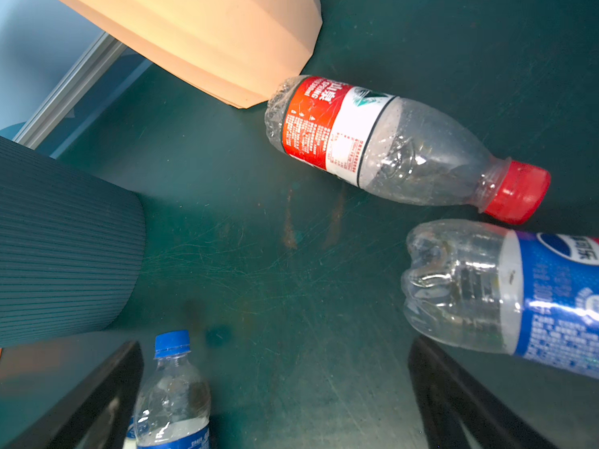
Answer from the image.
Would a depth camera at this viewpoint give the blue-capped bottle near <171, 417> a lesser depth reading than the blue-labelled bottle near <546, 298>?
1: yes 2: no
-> 2
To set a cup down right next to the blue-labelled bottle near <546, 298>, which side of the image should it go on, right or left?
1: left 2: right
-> 2
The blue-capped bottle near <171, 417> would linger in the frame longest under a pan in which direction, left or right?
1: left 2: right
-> 1
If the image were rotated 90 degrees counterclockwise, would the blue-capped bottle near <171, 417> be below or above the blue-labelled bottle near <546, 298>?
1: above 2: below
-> 2
